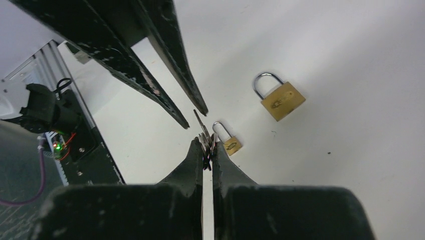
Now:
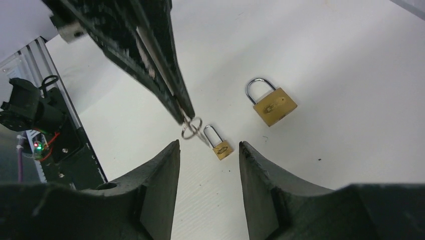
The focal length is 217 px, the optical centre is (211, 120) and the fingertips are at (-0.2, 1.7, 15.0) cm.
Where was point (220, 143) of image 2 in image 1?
[229, 139]
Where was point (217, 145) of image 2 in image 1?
[226, 141]
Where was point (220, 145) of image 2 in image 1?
[229, 141]
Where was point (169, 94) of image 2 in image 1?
[174, 107]
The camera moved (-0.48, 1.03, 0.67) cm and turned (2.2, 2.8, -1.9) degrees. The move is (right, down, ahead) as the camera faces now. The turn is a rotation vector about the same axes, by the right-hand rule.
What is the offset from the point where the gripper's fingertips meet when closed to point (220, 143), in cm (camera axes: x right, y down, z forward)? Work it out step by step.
In image 1: (229, 139)
Lens distortion: small
Without the rotation = (229, 139) rotated by (-2.2, -2.8, 1.9) degrees = (218, 148)
Shift in y = 148 - 143 = 5 px, too small to triangulate
Depth ≈ 41.7 cm
Right of the camera = (x - centre x) × depth / focal length = (220 - 211) × 41.7 / 217 = 1.7 cm
Down from the camera = (y - centre y) × depth / focal length = (143 - 120) × 41.7 / 217 = 4.4 cm
Offset = (right, down, depth) - fingertips = (1.7, 4.4, 41.7) - (-0.2, 1.7, 15.0) = (1.9, 2.7, 26.7) cm
Would the fingertips close on that exact spot? no
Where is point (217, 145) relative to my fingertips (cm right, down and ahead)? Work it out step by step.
In image 1: (226, 141)
Lens distortion: small
Without the rotation = (226, 141) rotated by (-2.2, -2.8, 1.9) degrees = (215, 150)
Shift in y = 150 - 145 = 5 px, too small to triangulate
Depth ≈ 41.6 cm
Right of the camera = (x - centre x) × depth / focal length = (217 - 211) × 41.6 / 217 = 1.2 cm
Down from the camera = (y - centre y) × depth / focal length = (145 - 120) × 41.6 / 217 = 4.8 cm
Offset = (right, down, depth) - fingertips = (1.2, 4.8, 41.6) - (-0.2, 1.7, 15.0) = (1.4, 3.1, 26.6) cm
Would the fingertips close on that exact spot? no
